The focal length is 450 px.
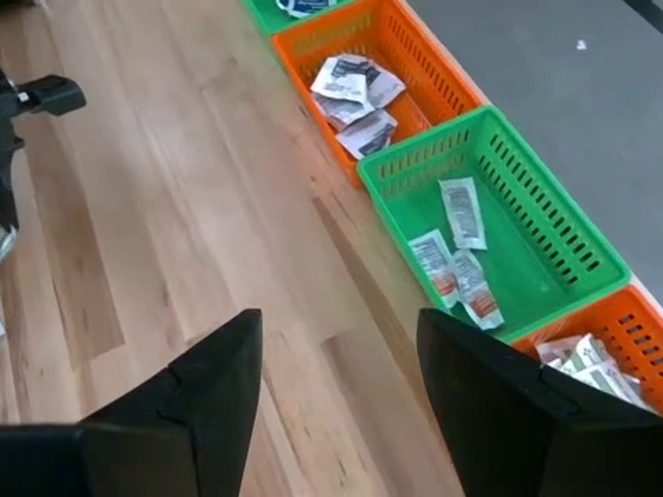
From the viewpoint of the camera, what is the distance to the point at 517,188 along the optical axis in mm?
333

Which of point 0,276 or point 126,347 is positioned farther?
point 0,276

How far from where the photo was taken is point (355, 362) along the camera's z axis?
318mm

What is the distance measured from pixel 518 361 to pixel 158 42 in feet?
1.621

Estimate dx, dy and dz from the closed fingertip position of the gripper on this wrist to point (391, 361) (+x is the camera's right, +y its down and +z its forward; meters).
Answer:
(0.038, 0.060, 0.208)

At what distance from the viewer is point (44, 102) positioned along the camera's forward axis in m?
0.316

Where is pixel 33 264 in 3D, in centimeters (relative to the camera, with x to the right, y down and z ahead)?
(-25.0, 1.3, 35.9)

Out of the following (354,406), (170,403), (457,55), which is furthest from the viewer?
(457,55)

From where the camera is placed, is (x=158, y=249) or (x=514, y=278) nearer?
(x=514, y=278)

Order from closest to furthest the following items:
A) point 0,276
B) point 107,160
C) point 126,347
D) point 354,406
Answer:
point 354,406, point 126,347, point 0,276, point 107,160

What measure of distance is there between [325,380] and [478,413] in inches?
9.69

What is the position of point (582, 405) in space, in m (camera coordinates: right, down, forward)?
(0.034, 0.021, 0.063)

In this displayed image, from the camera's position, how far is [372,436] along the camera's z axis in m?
0.298

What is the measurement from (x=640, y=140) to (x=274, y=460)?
1.513 meters

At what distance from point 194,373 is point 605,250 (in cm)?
28.6

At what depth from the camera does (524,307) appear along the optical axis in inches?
12.74

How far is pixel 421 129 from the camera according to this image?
1.291ft

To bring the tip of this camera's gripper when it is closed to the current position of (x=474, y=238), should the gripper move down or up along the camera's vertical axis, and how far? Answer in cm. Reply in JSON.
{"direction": "up", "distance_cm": 2.6}

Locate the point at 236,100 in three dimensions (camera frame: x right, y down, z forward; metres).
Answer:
(-0.090, -0.141, 0.420)

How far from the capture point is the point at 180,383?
0.067 meters

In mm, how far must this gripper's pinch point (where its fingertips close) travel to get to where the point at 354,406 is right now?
216

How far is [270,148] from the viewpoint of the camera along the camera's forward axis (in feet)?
1.299

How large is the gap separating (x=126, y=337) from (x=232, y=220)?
0.123m

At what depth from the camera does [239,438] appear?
82mm

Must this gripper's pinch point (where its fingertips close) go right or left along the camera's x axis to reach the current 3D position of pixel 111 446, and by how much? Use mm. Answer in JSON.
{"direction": "left", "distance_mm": 23}

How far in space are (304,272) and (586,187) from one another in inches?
48.89

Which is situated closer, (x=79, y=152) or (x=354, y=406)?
(x=354, y=406)
